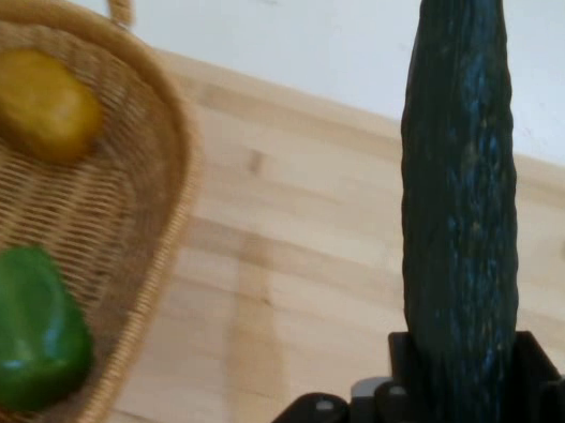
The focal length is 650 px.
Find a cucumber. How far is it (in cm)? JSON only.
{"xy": [461, 214], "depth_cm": 15.7}
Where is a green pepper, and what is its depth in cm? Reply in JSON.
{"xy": [35, 326], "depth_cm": 33.8}
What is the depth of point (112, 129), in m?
0.46
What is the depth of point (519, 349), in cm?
16.3
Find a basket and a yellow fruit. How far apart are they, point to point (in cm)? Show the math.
Basket: pixel (160, 214), depth: about 43.2 cm
Yellow fruit: pixel (45, 104), depth: about 40.9 cm
Difference in the image plane: about 9.3 cm
Depth difference = 43.2 - 40.9 = 2.3 cm
Distance = sqrt(difference in the image plane^2 + depth difference^2) = sqrt(9.3^2 + 2.3^2) = 9.6 cm
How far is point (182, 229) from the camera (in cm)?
37.6
